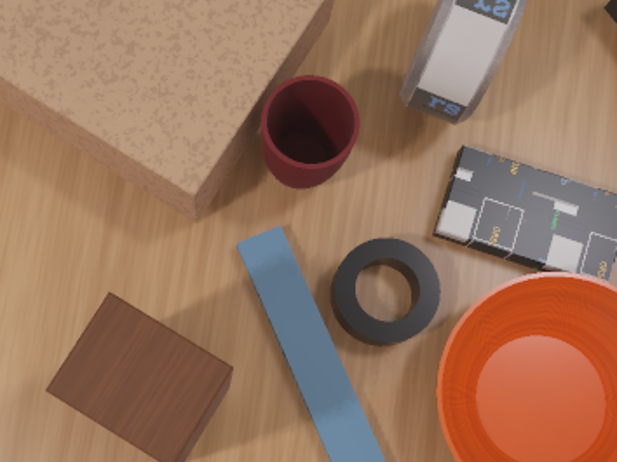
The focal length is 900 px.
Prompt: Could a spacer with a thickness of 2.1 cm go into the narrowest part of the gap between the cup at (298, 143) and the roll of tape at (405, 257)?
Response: Yes.

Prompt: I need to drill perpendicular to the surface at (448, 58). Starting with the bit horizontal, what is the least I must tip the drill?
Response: About 44°.

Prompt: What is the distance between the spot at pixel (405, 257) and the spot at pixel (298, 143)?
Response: About 8.3 cm.

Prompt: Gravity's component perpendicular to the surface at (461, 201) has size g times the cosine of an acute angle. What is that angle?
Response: About 0°.

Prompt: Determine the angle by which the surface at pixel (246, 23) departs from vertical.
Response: About 90°.

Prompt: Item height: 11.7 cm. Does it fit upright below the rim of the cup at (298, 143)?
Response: No.

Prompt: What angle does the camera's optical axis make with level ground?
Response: About 75°.

